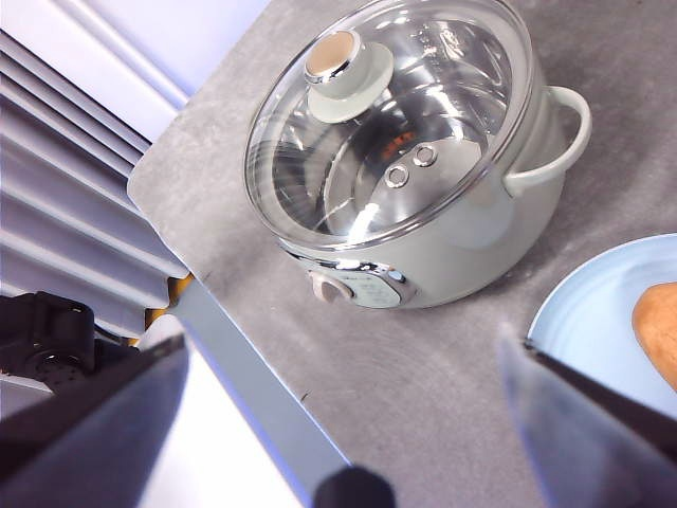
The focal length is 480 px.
**Question:** Work out the vector from the gripper's fingertips to the lid, giving x, y, z in inches along the camera axes x right, y down, z forward.
**Answer:** (1.9, -6.6, 13.1)

